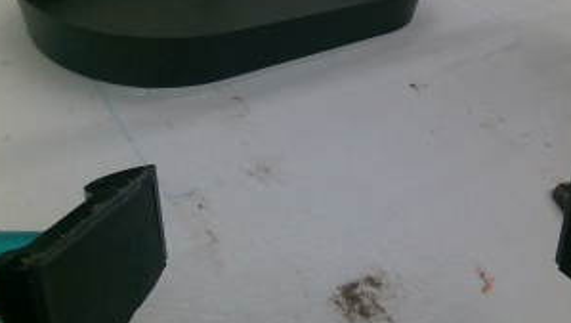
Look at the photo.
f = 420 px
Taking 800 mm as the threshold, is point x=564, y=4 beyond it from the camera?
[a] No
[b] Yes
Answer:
[a]
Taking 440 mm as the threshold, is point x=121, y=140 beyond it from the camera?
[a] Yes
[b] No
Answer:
[b]
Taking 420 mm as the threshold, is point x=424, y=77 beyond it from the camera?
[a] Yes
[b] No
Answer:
[b]
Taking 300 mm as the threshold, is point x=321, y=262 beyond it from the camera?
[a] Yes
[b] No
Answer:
[b]
